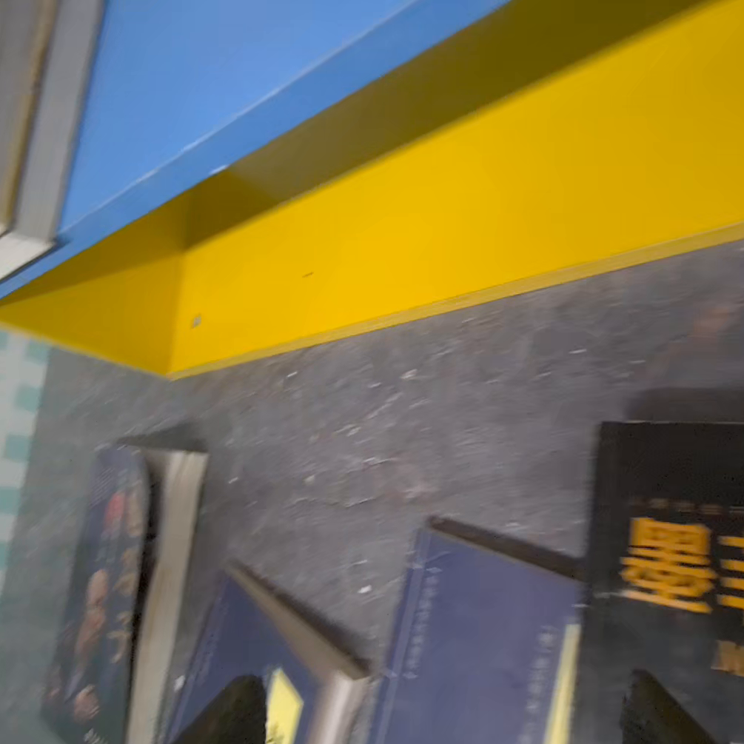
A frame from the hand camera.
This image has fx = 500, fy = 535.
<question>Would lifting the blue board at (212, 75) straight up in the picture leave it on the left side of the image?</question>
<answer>yes</answer>
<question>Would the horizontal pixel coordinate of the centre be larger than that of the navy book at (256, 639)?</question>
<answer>yes</answer>
